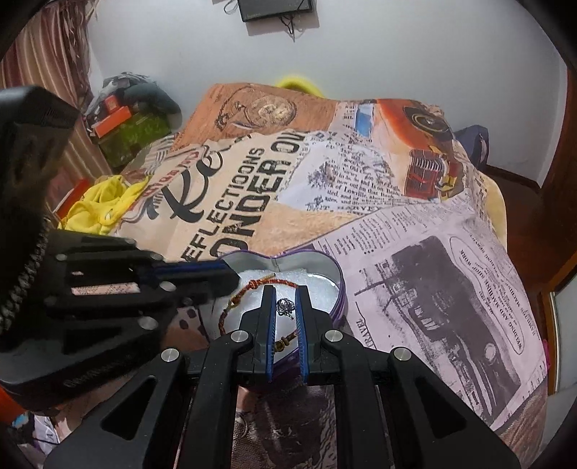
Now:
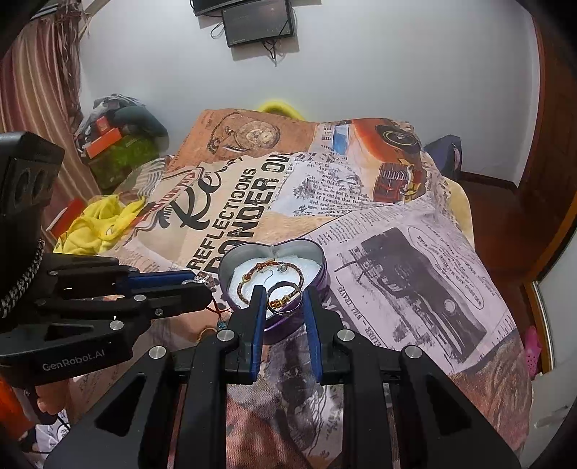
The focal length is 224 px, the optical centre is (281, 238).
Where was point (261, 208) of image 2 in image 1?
[267, 198]
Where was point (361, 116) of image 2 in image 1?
[387, 96]
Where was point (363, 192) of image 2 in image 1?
[393, 183]
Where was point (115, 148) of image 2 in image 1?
[125, 126]
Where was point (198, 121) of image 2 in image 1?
[206, 96]
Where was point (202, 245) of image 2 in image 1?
[192, 243]
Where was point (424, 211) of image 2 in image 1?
[464, 215]
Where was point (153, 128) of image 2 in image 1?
[165, 105]
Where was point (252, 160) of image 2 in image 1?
[262, 138]
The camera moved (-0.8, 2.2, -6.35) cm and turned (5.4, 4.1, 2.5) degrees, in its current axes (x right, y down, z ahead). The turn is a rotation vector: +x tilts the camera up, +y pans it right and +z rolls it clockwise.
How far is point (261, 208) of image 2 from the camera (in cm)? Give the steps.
In image 1: (267, 198)
Lens distortion: small
Without the rotation = (267, 198) rotated by (-5.4, -4.1, -2.5) degrees = (250, 220)
Disparity in y = 220 − 208 = 12 px
Pixels from centre = 220 − 238 = -18 px
Depth = (focal length × move down − pixels from centre × move ahead) / disparity = (224 × 2.2 − (-18) × (-6.35)) / 12 = (492.8 − 114.3) / 12 = 378.5 / 12 = 31.5 cm
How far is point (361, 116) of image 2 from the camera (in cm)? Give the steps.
In image 1: (387, 96)
Lens distortion: too large to triangulate
Depth by eye ≈ 118.7 cm
